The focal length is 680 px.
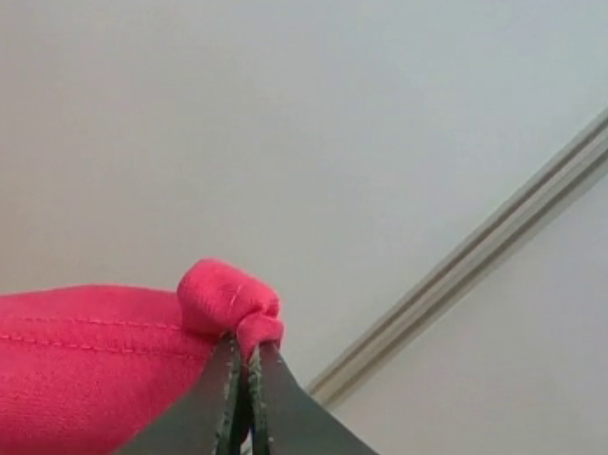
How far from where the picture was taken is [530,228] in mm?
642

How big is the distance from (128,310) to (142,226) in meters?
0.49

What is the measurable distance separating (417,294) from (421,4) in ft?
0.98

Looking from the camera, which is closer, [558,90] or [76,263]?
[558,90]

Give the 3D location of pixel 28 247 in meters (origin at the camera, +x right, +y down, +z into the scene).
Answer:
(-0.264, 0.019, 0.634)

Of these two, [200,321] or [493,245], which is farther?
[493,245]

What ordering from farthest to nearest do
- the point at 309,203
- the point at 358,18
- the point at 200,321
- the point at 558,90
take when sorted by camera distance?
the point at 309,203, the point at 558,90, the point at 358,18, the point at 200,321

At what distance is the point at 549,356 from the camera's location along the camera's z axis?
57.3 cm

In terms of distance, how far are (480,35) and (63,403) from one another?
0.49 metres

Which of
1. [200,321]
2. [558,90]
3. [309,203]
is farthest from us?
[309,203]

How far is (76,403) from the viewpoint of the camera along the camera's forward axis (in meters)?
0.14

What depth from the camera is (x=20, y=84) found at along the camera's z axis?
0.53m

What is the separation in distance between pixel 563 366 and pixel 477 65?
25.4 centimetres

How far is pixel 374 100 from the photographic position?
22.86 inches

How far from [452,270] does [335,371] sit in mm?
189

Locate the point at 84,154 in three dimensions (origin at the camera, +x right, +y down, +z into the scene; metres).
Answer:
(-0.191, -0.063, 0.580)

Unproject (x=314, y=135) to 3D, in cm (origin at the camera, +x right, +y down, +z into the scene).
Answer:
(0.8, -7.9, 59.6)

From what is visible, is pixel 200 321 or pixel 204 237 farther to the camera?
pixel 204 237

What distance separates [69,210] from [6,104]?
11.5 centimetres

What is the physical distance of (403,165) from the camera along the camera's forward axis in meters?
0.62

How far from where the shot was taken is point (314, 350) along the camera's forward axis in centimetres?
77.0

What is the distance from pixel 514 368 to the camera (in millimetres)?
596

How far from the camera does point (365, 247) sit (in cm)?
68.1
